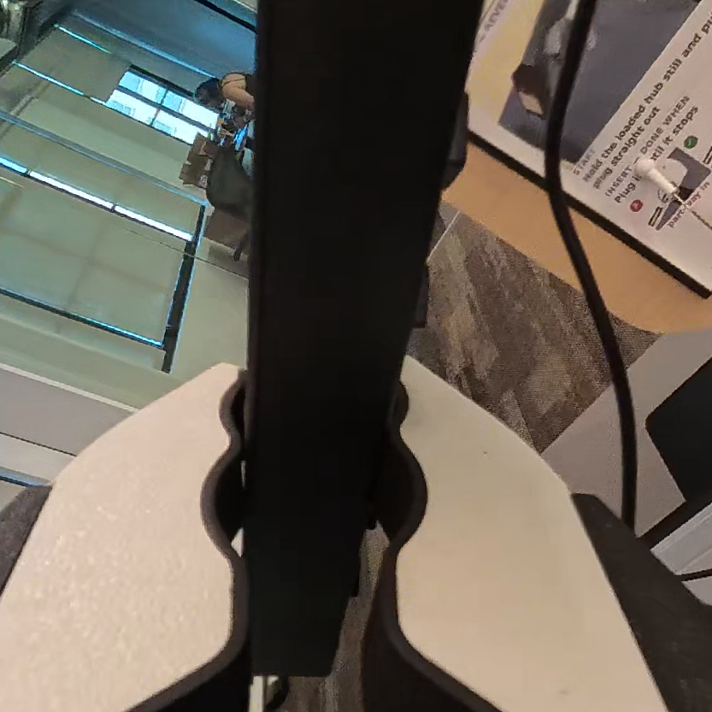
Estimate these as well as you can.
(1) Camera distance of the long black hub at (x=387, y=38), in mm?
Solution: 72mm
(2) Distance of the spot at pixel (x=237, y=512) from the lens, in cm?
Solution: 10.4cm
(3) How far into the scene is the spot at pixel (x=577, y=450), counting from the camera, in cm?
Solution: 69.8cm
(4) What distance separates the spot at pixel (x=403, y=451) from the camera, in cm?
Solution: 10.1cm
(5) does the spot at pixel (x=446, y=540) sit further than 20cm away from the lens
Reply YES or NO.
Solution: NO
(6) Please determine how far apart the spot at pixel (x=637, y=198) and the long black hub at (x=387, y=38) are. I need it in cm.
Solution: 38.9cm
